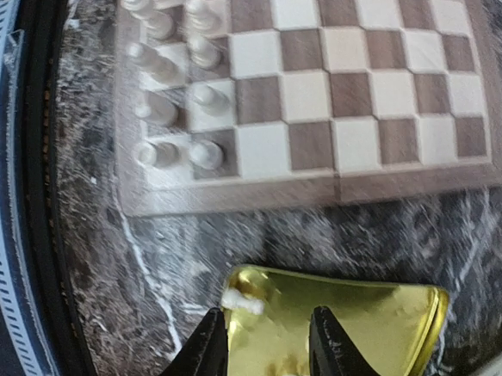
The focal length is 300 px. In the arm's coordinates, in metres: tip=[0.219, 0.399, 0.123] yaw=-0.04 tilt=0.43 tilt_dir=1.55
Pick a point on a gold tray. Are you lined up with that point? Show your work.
Gold tray: at (393, 321)
Going straight down, the gripper lands at: (270, 242)
Offset right in the image ≈ 0.098 m
Offset up in the image ≈ -0.070 m
Image right, in the arm's axes = (cos(yaw), sin(yaw)) = (cos(-0.04), sin(-0.04)) = (0.999, -0.040)
Image up, in the arm's axes = (-sin(yaw), cos(yaw)) = (0.040, 0.999)
Move = offset right × image right + offset up × image up = 0.098 × (0.999, -0.040) + (-0.070) × (0.040, 0.999) = (0.095, -0.074) m
Target = tip + move = (0.219, 0.399) + (0.095, -0.074) = (0.314, 0.325) m
Length of the move = √(0.095² + (-0.074)²) = 0.120 m
Lined up (within 0.02 m)? 0.120 ≥ 0.02, so no
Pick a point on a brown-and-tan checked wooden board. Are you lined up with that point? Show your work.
Brown-and-tan checked wooden board: at (356, 71)
Going straight down, the gripper lands at: (270, 242)
Offset right in the image ≈ 0.055 m
Offset up in the image ≈ 0.113 m
Image right, in the arm's axes = (cos(yaw), sin(yaw)) = (cos(-0.04), sin(-0.04)) = (0.999, -0.040)
Image up, in the arm's axes = (-sin(yaw), cos(yaw)) = (0.040, 0.999)
Move = offset right × image right + offset up × image up = 0.055 × (0.999, -0.040) + 0.113 × (0.040, 0.999) = (0.059, 0.111) m
Target = tip + move = (0.219, 0.399) + (0.059, 0.111) = (0.278, 0.510) m
Length of the move = √(0.059² + 0.111²) = 0.126 m
Lined up (within 0.02 m)? 0.126 ≥ 0.02, so no
